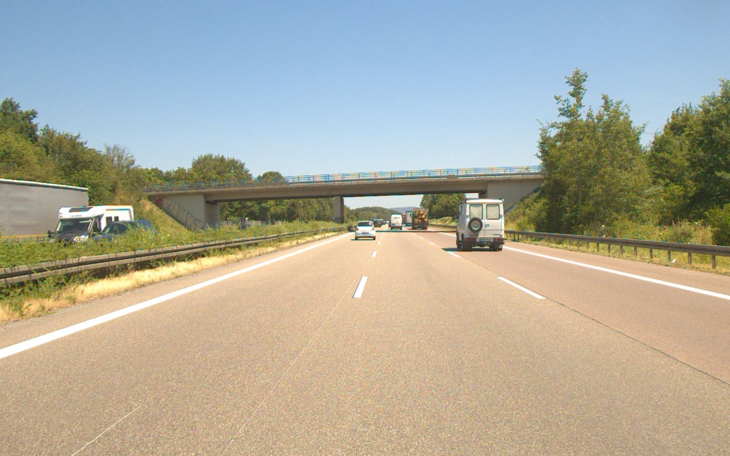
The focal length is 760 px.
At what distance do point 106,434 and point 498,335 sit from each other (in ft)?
19.2

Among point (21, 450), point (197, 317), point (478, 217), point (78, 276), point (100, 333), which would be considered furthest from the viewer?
point (478, 217)

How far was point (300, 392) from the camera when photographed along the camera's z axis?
6913mm

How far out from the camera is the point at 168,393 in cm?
693

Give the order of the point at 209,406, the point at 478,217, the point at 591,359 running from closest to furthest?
the point at 209,406, the point at 591,359, the point at 478,217

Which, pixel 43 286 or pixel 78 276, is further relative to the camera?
pixel 78 276

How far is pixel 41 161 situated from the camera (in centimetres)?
7142

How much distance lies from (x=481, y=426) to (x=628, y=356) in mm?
3453

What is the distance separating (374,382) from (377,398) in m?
0.62

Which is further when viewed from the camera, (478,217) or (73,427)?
(478,217)

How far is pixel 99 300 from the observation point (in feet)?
51.6

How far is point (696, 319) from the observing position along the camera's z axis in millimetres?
11677

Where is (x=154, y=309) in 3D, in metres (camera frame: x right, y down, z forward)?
(-3.76, 1.38, 13.83)

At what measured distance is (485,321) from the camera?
1156 cm

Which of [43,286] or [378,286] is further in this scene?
[378,286]

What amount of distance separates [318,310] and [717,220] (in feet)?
81.2

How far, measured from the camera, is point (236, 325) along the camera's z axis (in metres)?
11.3

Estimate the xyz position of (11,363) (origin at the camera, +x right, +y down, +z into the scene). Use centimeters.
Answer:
(-390, 142, 861)

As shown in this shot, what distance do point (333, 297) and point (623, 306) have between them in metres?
5.53

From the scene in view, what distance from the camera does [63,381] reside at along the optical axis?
7437 millimetres

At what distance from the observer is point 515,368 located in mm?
7942

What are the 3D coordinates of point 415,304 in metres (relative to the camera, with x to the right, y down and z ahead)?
(0.94, 1.36, 14.08)

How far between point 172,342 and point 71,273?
852cm
